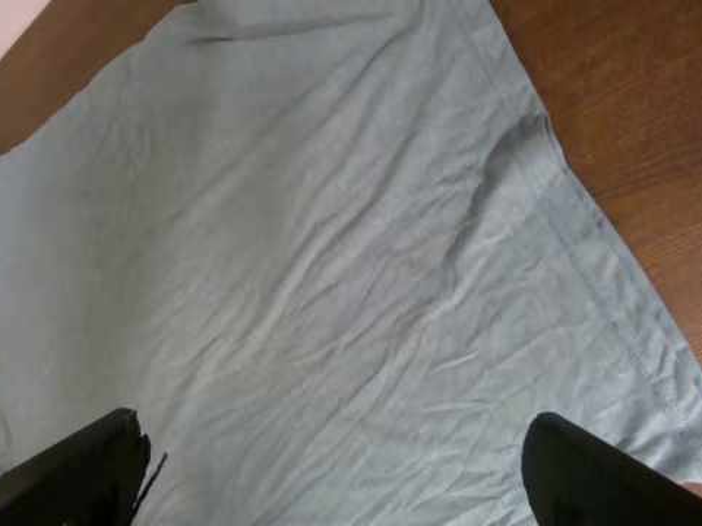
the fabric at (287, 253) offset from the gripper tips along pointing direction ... 26 cm
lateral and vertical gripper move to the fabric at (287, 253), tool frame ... left: 4 cm and down: 7 cm
